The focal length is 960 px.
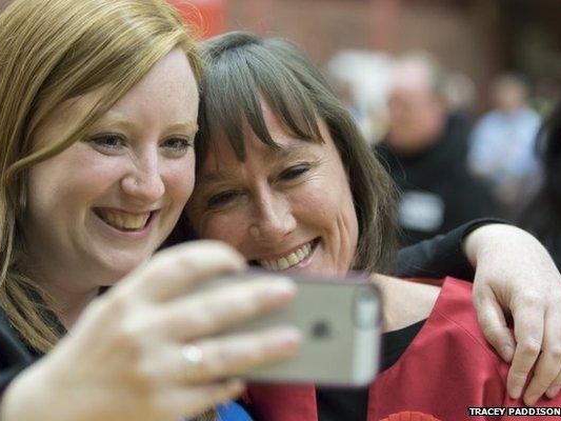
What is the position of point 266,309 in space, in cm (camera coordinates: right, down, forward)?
(-1, 9, 91)

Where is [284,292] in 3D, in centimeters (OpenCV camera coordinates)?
(0, 8, 91)

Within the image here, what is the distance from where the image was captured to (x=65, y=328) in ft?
5.22

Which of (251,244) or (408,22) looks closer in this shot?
(251,244)

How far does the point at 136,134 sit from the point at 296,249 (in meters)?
0.50

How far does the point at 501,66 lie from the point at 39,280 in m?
12.4

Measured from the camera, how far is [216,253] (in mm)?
898

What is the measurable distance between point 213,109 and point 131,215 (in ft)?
1.12

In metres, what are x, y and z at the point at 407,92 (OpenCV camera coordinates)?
(0.74, -0.69, 5.62)

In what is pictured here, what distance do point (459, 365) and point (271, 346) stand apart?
864 mm

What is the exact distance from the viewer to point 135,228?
1.57m

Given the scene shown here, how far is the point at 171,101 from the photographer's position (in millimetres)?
1526

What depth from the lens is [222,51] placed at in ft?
6.40

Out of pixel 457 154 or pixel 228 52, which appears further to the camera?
pixel 457 154

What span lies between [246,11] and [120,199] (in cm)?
858

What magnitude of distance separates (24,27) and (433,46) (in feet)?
35.6

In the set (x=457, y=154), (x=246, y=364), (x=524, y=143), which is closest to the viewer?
(x=246, y=364)

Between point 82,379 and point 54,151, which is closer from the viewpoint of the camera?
point 82,379

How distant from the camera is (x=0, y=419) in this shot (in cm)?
94

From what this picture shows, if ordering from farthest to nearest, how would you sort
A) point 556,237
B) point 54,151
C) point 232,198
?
point 556,237, point 232,198, point 54,151

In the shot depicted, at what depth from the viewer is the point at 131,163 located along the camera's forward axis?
4.92ft

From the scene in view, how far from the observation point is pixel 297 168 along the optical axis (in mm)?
1842

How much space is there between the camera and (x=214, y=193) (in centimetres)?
183
